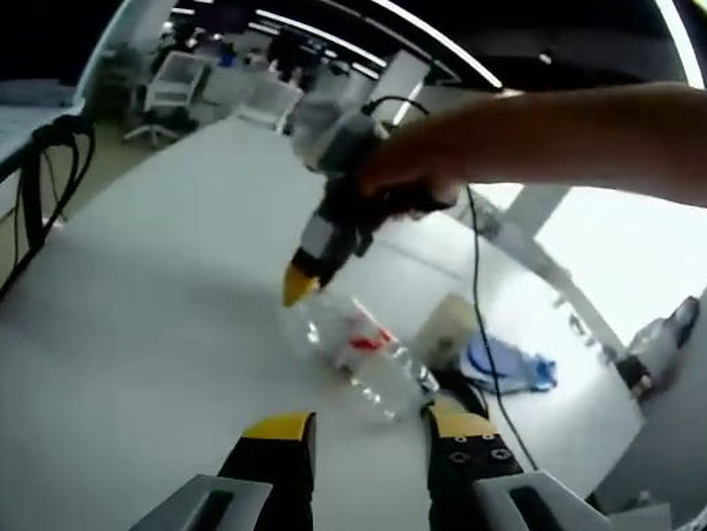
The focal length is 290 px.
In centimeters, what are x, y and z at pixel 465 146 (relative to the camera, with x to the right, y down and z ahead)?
(7.5, -8.2, 17.5)

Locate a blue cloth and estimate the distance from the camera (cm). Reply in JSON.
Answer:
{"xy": [504, 363], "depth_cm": 42.0}

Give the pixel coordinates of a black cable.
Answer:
(477, 268)

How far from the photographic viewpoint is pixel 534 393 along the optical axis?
16.51 inches

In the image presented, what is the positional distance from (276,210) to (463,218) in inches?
120.07

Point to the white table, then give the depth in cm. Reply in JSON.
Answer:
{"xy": [145, 323], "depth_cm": 19.5}

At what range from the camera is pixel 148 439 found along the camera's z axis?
0.420 feet

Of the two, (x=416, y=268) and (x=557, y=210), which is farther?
(x=557, y=210)

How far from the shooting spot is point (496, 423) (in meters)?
0.309

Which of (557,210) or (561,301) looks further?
(557,210)

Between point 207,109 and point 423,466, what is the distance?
4.041 m

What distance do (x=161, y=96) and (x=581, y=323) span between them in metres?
3.457

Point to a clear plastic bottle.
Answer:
(355, 350)

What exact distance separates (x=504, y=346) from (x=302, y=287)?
15.97 inches

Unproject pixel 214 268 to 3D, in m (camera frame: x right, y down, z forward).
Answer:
(-0.152, 0.001, 0.291)

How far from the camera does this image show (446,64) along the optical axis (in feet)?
13.260

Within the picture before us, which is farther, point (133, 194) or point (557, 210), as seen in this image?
point (557, 210)

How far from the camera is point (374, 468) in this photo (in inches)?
7.73

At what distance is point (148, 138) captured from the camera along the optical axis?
6.541 feet

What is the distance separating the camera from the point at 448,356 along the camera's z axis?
1.100 feet

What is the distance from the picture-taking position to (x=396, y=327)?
376mm
